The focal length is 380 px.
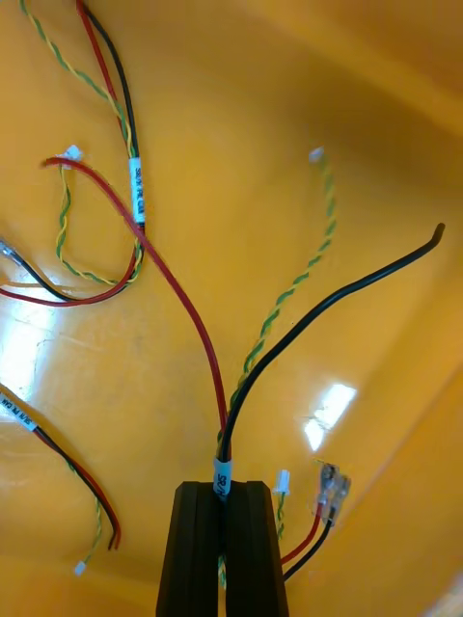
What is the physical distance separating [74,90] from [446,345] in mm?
201

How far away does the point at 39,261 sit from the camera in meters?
0.160

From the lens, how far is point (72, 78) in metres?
0.136

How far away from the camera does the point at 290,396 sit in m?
0.195

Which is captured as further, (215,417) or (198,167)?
(215,417)

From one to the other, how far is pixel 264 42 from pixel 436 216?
101mm

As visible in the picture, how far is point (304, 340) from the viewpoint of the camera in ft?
0.602

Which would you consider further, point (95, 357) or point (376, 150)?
point (95, 357)

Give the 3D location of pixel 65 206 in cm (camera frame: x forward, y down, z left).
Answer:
(15.2, -4.1, 6.3)

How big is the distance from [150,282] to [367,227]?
9.7 cm

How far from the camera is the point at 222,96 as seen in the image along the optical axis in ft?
0.467

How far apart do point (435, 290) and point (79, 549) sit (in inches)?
9.67

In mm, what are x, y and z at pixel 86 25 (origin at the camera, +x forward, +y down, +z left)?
(130, -98, 47)

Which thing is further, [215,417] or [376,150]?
[215,417]

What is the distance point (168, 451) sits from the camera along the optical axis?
0.666 ft

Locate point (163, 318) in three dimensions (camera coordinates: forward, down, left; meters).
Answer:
(0.174, 0.005, 0.027)

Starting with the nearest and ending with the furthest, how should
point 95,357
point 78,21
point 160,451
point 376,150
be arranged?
point 78,21
point 376,150
point 95,357
point 160,451

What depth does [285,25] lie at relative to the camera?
5.30 inches

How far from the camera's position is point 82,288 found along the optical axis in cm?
16.5

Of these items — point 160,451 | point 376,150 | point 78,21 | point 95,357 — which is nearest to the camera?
point 78,21

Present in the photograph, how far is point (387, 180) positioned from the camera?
0.520 ft

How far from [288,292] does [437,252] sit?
2.76 inches

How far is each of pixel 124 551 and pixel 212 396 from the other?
0.405ft
